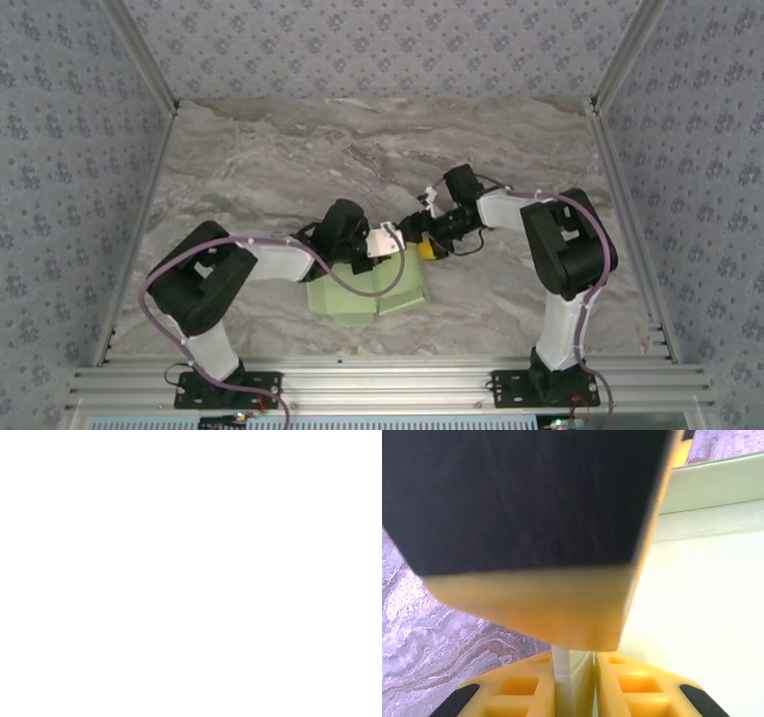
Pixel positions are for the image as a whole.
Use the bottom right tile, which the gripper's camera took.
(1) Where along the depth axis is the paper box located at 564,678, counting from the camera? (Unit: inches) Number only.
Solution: 2.4
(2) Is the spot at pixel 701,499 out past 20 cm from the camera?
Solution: No.
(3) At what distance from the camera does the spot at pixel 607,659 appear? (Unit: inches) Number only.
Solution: 3.1
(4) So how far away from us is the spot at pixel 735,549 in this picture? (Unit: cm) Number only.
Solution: 11.3
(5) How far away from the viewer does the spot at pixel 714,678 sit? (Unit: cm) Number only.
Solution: 9.4
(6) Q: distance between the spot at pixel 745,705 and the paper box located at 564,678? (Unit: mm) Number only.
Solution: 77
